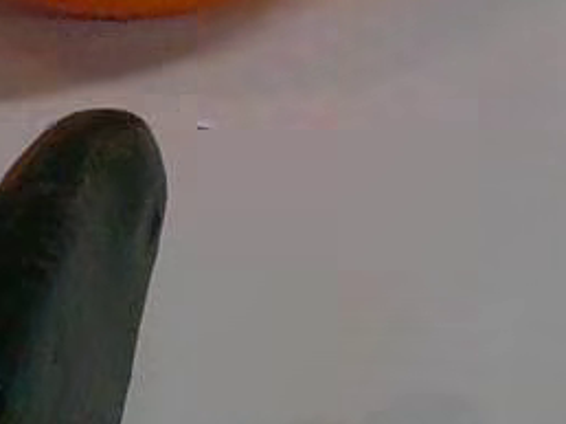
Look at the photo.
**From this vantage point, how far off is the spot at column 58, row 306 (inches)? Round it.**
~3 inches

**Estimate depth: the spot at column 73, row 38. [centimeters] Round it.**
~25 centimeters

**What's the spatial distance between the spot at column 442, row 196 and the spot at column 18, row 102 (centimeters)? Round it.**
~11 centimeters

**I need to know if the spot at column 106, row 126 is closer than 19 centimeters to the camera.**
yes

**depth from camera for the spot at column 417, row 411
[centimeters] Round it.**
~15 centimeters

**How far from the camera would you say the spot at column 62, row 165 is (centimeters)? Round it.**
~8 centimeters

